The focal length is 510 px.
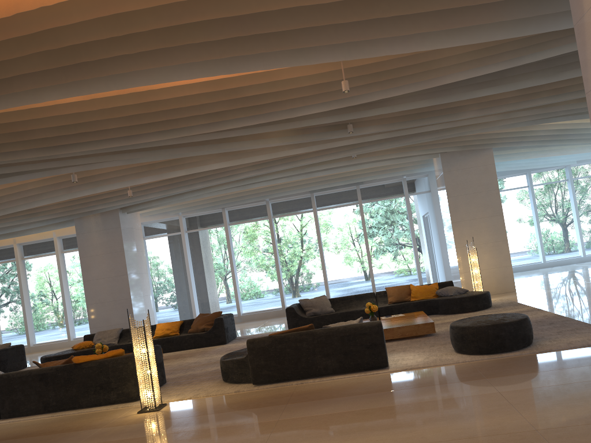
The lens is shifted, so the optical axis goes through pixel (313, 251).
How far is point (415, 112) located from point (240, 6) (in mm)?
4690

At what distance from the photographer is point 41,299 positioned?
16397mm

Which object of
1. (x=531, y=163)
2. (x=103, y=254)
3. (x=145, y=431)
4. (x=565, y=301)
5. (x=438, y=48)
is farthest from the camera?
(x=531, y=163)

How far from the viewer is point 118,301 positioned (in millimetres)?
13344

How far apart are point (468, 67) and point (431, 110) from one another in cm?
204

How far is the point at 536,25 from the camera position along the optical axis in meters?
5.63

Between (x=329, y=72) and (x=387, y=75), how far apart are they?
30.4 inches

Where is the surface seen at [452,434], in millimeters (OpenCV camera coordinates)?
(1006, 1324, 3690)

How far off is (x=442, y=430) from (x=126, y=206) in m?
10.6

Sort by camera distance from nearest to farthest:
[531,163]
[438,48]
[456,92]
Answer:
[438,48] < [456,92] < [531,163]

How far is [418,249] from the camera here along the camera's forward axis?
15.2 metres

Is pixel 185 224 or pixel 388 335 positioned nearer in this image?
pixel 388 335

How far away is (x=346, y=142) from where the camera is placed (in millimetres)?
9603

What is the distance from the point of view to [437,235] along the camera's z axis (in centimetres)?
1513

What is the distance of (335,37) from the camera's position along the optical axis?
5.27 meters

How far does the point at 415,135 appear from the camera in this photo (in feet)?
33.3

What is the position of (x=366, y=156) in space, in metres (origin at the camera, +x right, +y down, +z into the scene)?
(1.19, -2.12, 11.51)

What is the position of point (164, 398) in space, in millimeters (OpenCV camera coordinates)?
(-1853, 1832, 6362)

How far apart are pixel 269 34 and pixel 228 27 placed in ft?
1.51

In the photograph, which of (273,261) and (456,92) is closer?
(456,92)

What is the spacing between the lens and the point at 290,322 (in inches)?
414

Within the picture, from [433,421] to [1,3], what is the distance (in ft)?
16.7

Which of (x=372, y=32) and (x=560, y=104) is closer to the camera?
(x=372, y=32)
